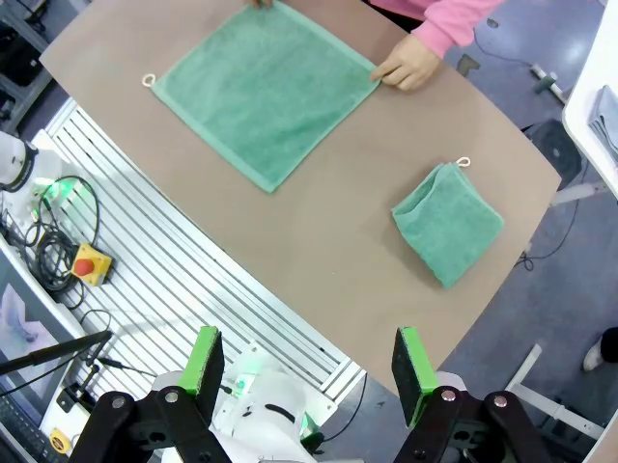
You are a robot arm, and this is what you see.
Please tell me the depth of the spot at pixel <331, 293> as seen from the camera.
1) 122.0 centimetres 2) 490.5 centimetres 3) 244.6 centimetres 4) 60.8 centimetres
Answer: 4
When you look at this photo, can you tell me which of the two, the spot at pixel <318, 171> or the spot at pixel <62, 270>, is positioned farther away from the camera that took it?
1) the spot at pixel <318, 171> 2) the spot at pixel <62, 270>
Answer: 2
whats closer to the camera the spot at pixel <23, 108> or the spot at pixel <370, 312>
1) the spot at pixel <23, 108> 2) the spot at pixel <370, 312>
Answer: 2
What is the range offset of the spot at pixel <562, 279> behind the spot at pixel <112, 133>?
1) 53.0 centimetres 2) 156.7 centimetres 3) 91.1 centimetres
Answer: 3
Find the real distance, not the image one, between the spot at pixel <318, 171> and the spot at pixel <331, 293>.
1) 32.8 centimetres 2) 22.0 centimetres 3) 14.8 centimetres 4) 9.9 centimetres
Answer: 2
